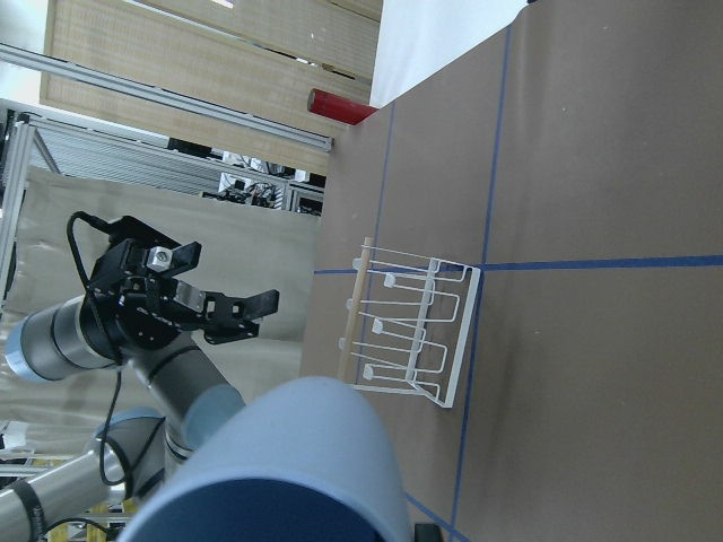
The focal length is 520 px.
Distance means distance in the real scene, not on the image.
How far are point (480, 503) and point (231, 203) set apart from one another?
154.8 cm

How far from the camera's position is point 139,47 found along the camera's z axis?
66.81 inches

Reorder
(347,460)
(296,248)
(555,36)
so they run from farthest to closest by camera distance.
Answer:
(296,248) > (555,36) > (347,460)

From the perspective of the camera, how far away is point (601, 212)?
62.0 centimetres

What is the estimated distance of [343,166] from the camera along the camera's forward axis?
1446 mm

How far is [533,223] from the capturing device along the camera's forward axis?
72.4cm

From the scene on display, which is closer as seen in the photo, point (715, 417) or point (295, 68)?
point (715, 417)

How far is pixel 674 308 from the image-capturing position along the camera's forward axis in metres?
0.519

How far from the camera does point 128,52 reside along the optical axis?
5.553ft

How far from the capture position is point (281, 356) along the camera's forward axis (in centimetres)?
203.3

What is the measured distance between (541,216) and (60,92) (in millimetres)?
1646

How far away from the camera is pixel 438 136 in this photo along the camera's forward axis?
3.270 feet

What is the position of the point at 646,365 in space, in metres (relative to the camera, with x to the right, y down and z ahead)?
(0.294, 0.099, 0.537)

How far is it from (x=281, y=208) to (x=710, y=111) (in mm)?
1732

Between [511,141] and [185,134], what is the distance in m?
1.382

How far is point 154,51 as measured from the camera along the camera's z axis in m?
1.712

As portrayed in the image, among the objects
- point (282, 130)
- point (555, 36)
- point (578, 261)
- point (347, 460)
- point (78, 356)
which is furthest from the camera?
point (282, 130)

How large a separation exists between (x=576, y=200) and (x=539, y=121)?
5.94 inches

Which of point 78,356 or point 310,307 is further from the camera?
point 310,307

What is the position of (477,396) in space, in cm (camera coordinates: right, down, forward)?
(17.2, 19.0, 77.6)

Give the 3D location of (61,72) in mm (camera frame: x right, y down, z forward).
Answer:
(-729, -478, 1262)

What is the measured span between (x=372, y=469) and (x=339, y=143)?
1.447m

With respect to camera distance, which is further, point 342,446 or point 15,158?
point 15,158
